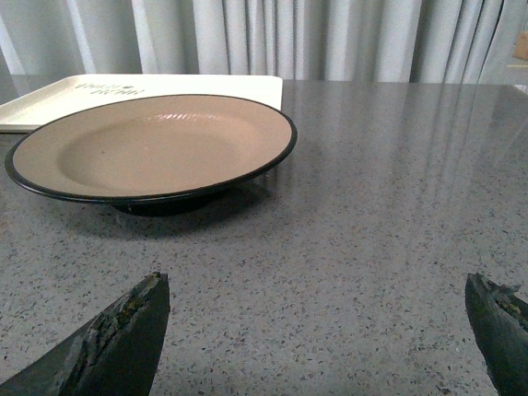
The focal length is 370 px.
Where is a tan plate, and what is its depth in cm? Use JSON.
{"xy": [158, 147], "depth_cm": 35.1}
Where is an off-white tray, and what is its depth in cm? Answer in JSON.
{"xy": [122, 89], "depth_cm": 60.6}
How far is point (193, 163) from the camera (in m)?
0.323
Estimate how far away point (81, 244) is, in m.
0.245
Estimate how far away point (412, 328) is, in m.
0.186
